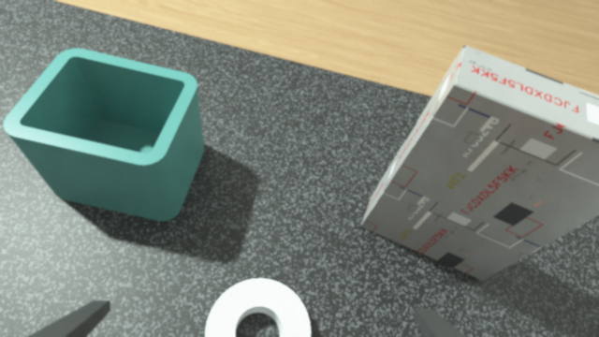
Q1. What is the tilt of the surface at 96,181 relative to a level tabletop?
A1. 90 deg.

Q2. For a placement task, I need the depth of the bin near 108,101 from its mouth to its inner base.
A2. 7.2 cm.

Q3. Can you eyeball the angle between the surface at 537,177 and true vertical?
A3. 0 deg.

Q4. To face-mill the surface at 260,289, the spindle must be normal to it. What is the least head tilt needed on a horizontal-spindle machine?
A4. 90 deg.

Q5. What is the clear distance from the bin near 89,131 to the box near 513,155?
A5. 15.2 cm.

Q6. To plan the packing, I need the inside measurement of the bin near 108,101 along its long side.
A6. 8.7 cm.

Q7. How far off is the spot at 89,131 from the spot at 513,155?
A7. 32.3 cm.

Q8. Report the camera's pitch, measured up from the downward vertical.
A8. 35 deg.

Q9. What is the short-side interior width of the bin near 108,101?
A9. 6.9 cm.

